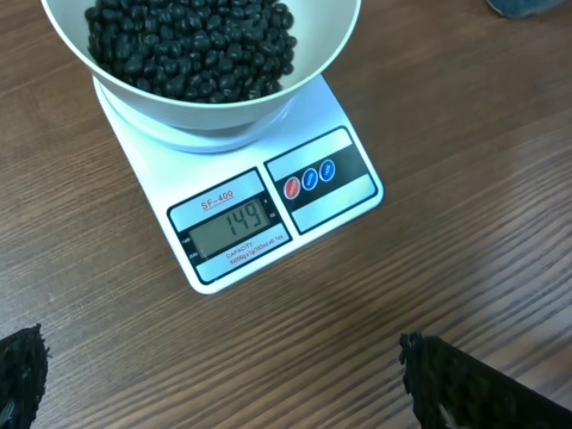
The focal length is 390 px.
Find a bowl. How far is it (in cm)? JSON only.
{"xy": [324, 18], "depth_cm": 23.3}
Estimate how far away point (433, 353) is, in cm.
8.9
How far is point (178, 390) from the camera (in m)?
0.246
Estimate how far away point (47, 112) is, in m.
0.276
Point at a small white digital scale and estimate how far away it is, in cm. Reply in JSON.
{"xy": [246, 201], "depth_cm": 25.7}
